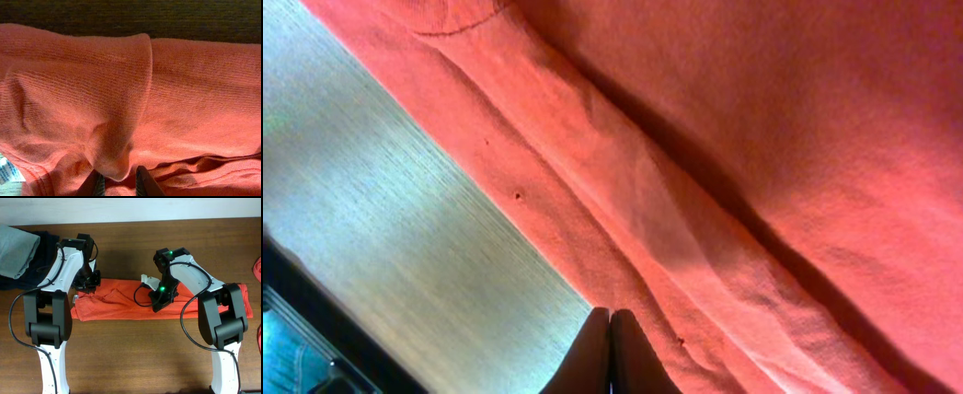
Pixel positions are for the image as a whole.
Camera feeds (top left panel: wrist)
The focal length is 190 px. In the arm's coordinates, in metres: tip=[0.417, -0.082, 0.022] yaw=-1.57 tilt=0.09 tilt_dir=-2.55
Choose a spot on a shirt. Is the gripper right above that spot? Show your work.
Shirt: at (109, 161)
Where the gripper would land: (119, 175)
Offset right in the image ≈ -0.005 m
Offset up in the image ≈ 0.015 m
Image right, in the arm's axes = (cos(yaw), sin(yaw)) = (cos(-1.57), sin(-1.57)) = (0.001, -1.000)
Image up, in the arm's axes = (-sin(yaw), cos(yaw)) = (1.000, 0.001)
Move = offset right · image right + offset up · image up = -0.005 · (0.001, -1.000) + 0.015 · (1.000, 0.001) = (0.015, 0.005) m
Target = tip + move = (0.417, -0.082) + (0.015, 0.005) = (0.432, -0.077) m
Length of the move = √(0.015² + 0.005²) = 0.016 m
Lined up (within 0.02 m)? 0.016 < 0.02, so yes
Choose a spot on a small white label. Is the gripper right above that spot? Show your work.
Small white label: at (6, 171)
Where the gripper would land: (119, 175)
Offset right in the image ≈ -0.066 m
Offset up in the image ≈ -0.013 m (measured parallel to the ground, though from here the point appears above the landing spot)
Image right, in the arm's axes = (cos(yaw), sin(yaw)) = (cos(-1.57), sin(-1.57)) = (0.001, -1.000)
Image up, in the arm's axes = (-sin(yaw), cos(yaw)) = (1.000, 0.001)
Move = offset right · image right + offset up · image up = -0.066 · (0.001, -1.000) + (-0.013) · (1.000, 0.001) = (-0.013, 0.066) m
Target = tip + move = (0.417, -0.082) + (-0.013, 0.066) = (0.404, -0.016) m
Length of the move = √((-0.013)² + 0.066²) = 0.067 m
Lined up (within 0.02 m)? 0.067 ≥ 0.02, so no
